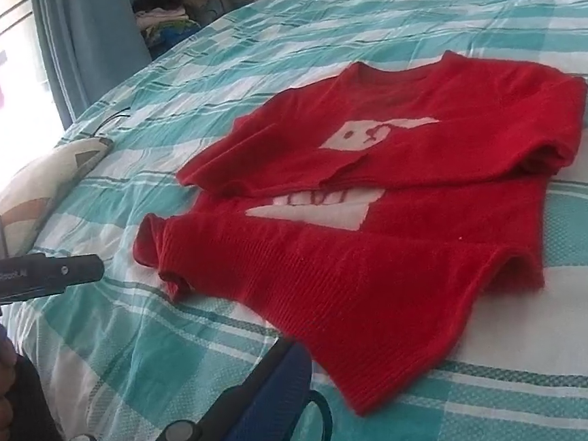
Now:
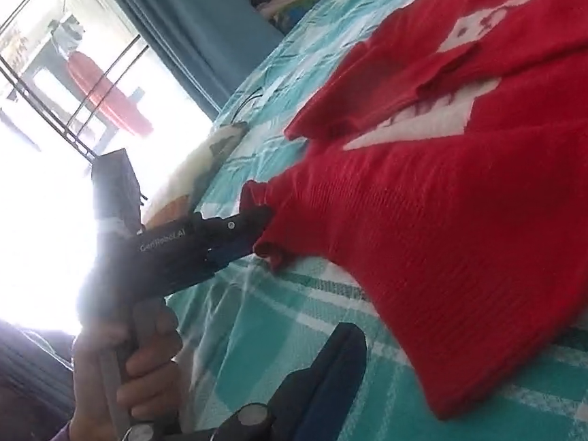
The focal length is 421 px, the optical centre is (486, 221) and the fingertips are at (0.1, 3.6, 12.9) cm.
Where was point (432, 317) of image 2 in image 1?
[346, 353]
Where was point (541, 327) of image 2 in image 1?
[421, 362]
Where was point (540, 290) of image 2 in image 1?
[420, 339]
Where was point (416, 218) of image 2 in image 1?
[331, 288]
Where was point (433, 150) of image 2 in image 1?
[344, 240]
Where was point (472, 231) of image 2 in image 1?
[375, 301]
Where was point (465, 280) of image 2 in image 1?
[369, 331]
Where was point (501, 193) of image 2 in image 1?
[397, 280]
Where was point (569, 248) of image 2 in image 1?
[439, 315]
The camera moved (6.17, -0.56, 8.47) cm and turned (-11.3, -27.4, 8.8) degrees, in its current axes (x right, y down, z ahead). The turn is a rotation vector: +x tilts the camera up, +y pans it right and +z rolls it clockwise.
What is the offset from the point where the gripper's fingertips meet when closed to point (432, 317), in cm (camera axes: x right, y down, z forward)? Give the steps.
Match in image 1: (346, 353)
Lens distortion: too large to triangulate
Depth ≈ 15.3 cm
Right of the camera = (x - centre x) * depth / focal length = (432 - 486) * 15.3 / 421 = -2.0 cm
Down from the camera = (y - centre y) * depth / focal length = (317 - 221) * 15.3 / 421 = 3.5 cm
From the fingertips = (right, down, depth) - fingertips = (-2.0, 3.5, 15.3) - (0.1, 3.6, 12.9) = (-2.1, -0.1, 2.4) cm
Between the fingers? no
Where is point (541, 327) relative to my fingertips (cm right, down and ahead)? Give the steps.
Match in image 1: (421, 362)
Lens distortion: small
Corrected for the turn = (421, 362) rotated by (11.3, 27.4, -8.8) degrees = (643, 270)
Parallax in x = 643 - 541 = 102 px
Pixels from centre = 643 - 486 = 157 px
Depth = (focal length * move right - pixels from centre * move ahead) / parallax = (421 * 6.17 - 157 * 8.47) / 102 = (2597.57 - 1329.79) / 102 = 1267.78 / 102 = 12.4 cm
Right of the camera = (x - centre x) * depth / focal length = (541 - 486) * 12.4 / 421 = 1.6 cm
Down from the camera = (y - centre y) * depth / focal length = (327 - 221) * 12.4 / 421 = 3.1 cm
From the fingertips = (right, down, depth) - fingertips = (1.6, 3.1, 12.4) - (0.1, 3.6, 12.9) = (1.5, -0.5, -0.5) cm
Between the fingers? yes
